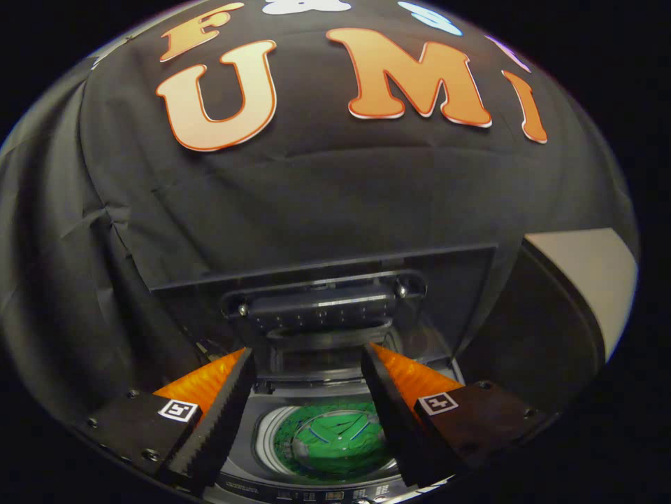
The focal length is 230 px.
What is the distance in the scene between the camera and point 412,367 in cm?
10.6

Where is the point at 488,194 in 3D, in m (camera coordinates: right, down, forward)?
(0.442, -0.186, 0.508)

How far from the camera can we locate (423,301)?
0.765 ft

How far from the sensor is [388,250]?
609 mm

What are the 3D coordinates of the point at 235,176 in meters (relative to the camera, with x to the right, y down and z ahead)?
(-0.240, -0.215, 0.485)

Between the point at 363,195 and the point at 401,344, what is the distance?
0.384 meters

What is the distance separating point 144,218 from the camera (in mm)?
478

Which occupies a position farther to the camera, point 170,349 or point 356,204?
point 170,349

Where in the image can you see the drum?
[334,441]

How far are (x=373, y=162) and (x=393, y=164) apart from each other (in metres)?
0.049

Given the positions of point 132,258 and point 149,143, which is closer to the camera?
point 149,143

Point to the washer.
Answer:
[279, 484]

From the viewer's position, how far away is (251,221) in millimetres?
561

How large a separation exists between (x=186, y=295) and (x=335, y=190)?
0.417 metres

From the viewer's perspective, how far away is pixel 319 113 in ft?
1.315

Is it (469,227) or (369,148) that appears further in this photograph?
(469,227)

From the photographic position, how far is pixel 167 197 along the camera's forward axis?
50.0 centimetres

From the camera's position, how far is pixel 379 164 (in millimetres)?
476

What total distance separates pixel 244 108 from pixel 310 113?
152 millimetres
